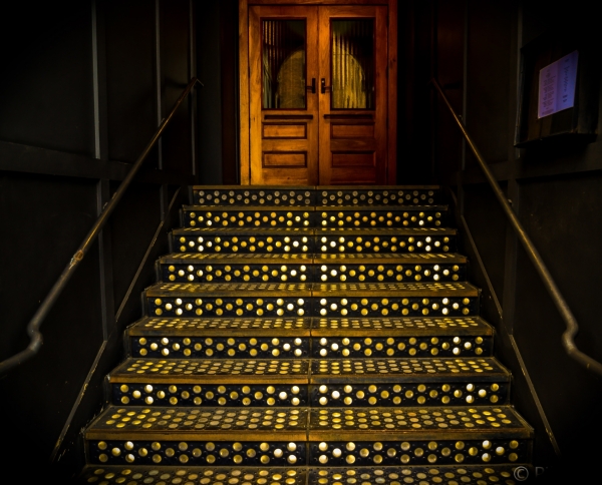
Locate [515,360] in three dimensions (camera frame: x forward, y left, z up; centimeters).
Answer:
(240, -108, -59)

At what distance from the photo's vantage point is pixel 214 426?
7.21 ft

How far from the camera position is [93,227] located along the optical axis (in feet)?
7.25

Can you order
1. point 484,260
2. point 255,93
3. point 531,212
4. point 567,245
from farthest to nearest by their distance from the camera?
point 255,93
point 484,260
point 531,212
point 567,245

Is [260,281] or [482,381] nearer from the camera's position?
[482,381]

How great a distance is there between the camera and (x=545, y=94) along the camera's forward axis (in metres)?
2.02

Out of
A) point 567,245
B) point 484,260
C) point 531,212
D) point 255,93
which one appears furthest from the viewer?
point 255,93

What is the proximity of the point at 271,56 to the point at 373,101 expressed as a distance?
1288 millimetres

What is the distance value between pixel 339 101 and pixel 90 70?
11.7 feet

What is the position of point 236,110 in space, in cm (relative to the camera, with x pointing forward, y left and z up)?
(545, 74, 151)

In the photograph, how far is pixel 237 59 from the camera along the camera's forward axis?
17.9 feet

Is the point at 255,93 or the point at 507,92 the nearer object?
the point at 507,92

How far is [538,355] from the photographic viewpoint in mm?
2219

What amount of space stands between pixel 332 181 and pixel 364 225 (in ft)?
6.46

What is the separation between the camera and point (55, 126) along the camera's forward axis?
2053mm

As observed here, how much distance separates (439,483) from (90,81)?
2483 millimetres

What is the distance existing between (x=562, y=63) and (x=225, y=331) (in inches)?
80.1

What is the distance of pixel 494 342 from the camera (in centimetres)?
265

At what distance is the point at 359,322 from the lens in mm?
2783

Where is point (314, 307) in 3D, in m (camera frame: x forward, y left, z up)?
(2.89, -0.08, -0.39)

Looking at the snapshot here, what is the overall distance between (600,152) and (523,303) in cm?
91

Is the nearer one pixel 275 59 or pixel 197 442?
pixel 197 442

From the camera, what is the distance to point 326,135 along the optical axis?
5.52 m
